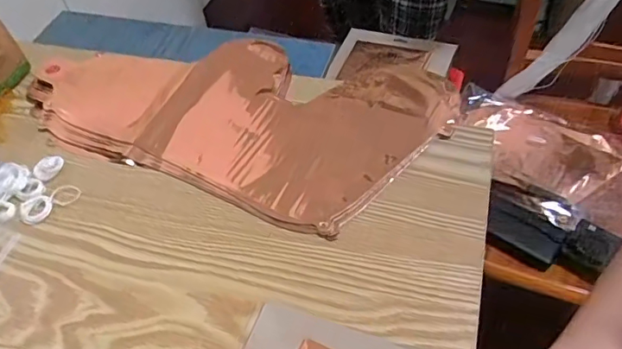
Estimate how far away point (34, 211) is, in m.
0.464
